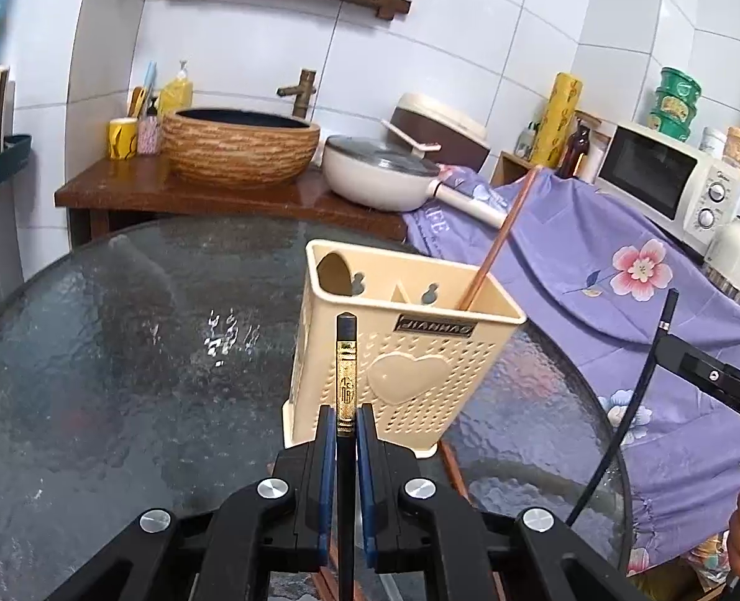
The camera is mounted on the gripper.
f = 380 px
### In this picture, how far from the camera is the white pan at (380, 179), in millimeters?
786 mm

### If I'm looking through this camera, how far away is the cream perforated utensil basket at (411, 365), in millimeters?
240 mm

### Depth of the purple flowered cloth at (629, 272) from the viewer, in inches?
29 in

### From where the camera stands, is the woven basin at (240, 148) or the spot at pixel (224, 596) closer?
the spot at pixel (224, 596)

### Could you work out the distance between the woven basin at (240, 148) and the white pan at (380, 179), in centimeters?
30 cm

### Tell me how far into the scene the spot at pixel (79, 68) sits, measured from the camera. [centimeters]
53 cm

